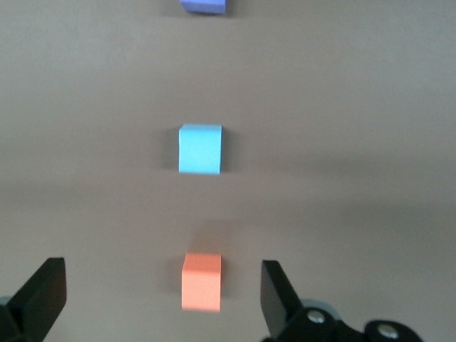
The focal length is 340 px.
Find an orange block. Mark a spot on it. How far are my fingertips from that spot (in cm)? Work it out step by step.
Where the fingertips would meet: pixel (166, 267), depth ≈ 16.4 cm
Orange block: pixel (201, 281), depth ≈ 51.4 cm
Ahead = object depth − fingertip depth = 51.4 − 16.4 = 35.0 cm
Right of the fingertips ≈ 3.1 cm
Down from the fingertips ≈ 15.1 cm
Total distance = √(ahead² + right² + down²) = √(35.0² + 3.1² + 15.1²) = 38.2 cm
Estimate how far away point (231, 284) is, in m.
0.57
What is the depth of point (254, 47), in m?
0.50
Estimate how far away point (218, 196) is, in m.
0.55
